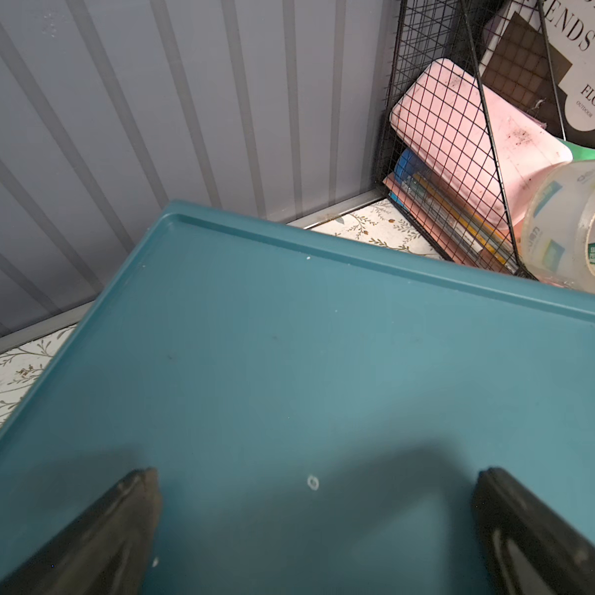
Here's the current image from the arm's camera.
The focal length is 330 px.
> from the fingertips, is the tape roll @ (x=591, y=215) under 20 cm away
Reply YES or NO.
NO
